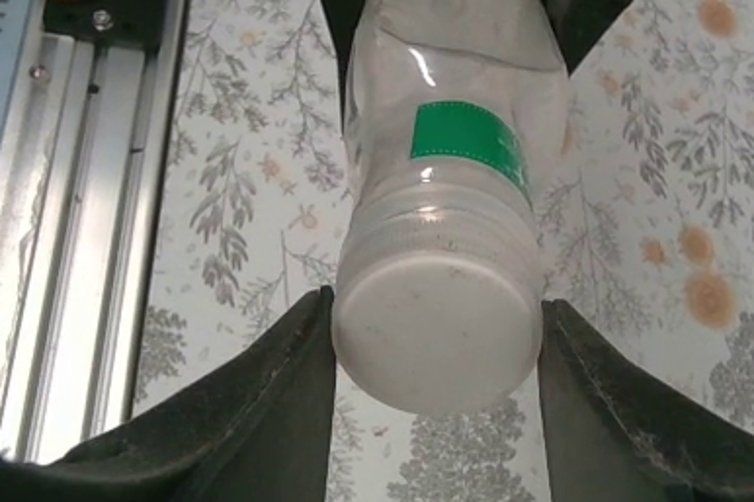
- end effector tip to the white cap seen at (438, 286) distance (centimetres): 1.4
